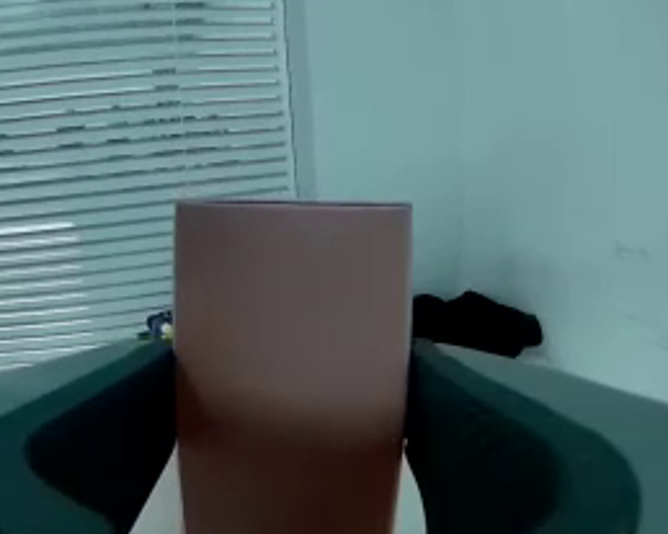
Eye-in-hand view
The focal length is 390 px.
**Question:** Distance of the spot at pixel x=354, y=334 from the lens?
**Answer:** Approximately 0.086 m.

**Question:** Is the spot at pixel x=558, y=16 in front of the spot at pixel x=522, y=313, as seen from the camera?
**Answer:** yes

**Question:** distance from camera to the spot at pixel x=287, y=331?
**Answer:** 0.086 m, roughly.

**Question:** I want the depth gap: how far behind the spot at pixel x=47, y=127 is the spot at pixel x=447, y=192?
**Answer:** 0.231 m more distance.

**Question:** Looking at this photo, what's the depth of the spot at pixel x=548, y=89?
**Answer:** Looks like 0.454 m.

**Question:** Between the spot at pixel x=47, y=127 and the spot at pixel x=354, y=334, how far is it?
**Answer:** About 0.541 m apart.

